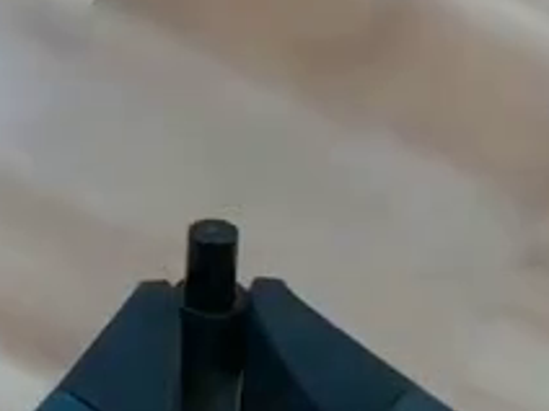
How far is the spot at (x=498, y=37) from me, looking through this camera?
around 20.6 centimeters

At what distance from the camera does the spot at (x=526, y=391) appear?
around 21.9 centimeters

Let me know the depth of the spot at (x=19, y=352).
around 20.0 centimeters

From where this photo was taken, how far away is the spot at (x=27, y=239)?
around 19.7 centimeters

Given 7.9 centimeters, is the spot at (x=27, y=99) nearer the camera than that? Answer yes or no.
no

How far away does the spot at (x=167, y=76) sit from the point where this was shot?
around 19.6 centimeters

